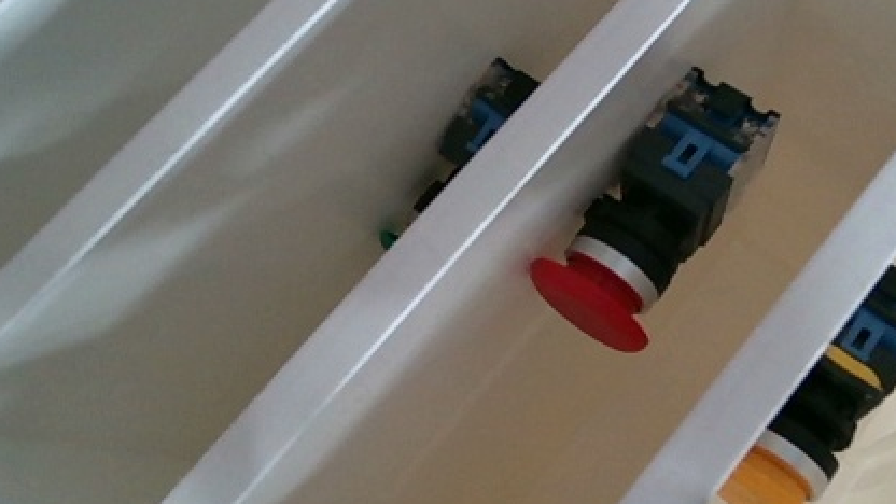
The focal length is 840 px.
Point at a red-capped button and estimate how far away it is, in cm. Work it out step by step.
Position in the image: (591, 304)
Edges: (539, 259), (646, 339)
Span in pixels = √((646 - 539)² + (339 - 259)²) = 134 px
Real span ≈ 3.6 cm
Distance from the camera = focal length × real span / span in pixels = 840 × 3.6 / 134 = 22.6 cm
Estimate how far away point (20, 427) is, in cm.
19.5
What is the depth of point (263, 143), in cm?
20.7
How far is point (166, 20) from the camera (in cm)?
24.1
